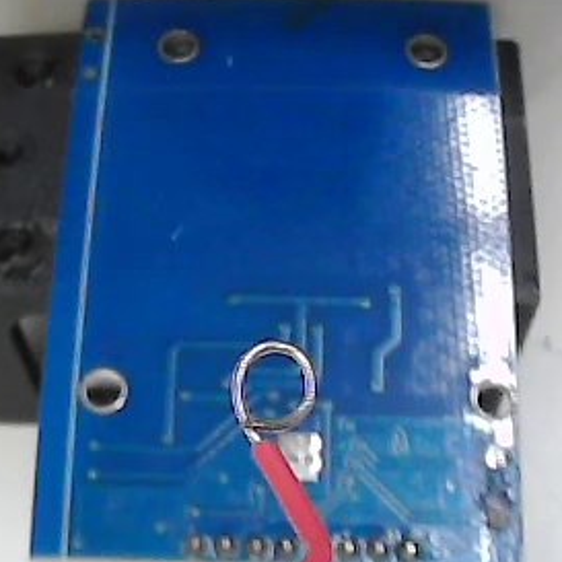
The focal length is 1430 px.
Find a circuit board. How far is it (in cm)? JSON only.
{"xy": [287, 159], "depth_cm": 27.8}
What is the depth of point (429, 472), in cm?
25.7
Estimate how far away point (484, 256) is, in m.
0.271
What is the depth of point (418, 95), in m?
0.283
